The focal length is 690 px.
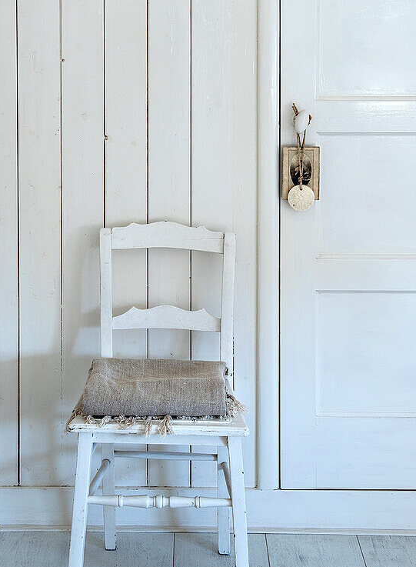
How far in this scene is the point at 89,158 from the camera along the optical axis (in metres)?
1.94

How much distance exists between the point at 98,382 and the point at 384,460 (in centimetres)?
92

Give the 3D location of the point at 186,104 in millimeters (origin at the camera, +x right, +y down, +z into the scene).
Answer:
(-61, -509, 1944)

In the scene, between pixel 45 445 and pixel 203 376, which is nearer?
pixel 203 376

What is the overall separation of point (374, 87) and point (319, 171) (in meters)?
0.28

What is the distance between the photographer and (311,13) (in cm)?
192

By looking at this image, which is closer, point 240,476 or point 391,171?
point 240,476

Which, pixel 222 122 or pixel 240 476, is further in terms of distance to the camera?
pixel 222 122

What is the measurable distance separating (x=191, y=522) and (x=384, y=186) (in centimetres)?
112

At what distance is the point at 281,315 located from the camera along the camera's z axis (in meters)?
2.01

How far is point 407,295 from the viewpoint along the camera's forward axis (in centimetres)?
202

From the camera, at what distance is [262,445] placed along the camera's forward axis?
2.04 meters

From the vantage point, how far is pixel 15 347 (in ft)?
6.54

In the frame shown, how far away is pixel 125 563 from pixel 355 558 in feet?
2.03

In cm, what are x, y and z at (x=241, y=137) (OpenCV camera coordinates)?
(9, -42, 196)

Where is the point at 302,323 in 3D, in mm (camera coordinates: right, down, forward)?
(271, 114, 2014)

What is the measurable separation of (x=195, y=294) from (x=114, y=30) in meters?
0.78

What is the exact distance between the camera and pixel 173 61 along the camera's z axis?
193 centimetres

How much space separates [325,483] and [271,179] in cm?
89

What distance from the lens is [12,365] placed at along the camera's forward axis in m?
2.00

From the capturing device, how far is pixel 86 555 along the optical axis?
1.90 meters
